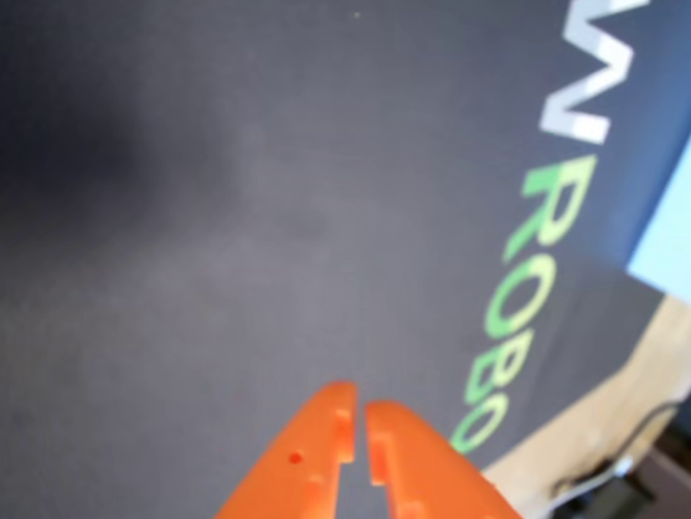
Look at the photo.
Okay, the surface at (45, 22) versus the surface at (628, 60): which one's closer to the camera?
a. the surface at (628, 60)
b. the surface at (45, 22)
b
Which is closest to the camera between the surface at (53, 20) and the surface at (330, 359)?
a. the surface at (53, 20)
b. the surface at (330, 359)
a
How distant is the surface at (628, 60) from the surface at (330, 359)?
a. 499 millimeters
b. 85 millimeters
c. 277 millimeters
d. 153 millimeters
c
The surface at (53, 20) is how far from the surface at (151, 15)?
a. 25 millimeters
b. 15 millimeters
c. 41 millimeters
a
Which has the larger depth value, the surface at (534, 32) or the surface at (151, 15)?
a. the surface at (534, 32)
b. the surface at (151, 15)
a
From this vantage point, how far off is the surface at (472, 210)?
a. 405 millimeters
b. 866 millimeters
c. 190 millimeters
c
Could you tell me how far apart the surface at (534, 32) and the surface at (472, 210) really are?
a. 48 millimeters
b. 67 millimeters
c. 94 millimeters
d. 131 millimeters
c
